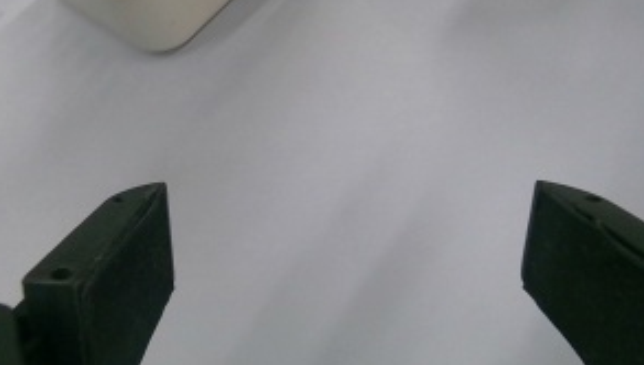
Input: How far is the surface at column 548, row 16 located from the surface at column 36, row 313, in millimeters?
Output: approximately 246 mm
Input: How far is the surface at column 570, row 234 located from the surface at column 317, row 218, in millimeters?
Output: approximately 125 mm
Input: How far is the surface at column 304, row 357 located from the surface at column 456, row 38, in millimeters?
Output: approximately 164 mm
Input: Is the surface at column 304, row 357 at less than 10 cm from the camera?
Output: no
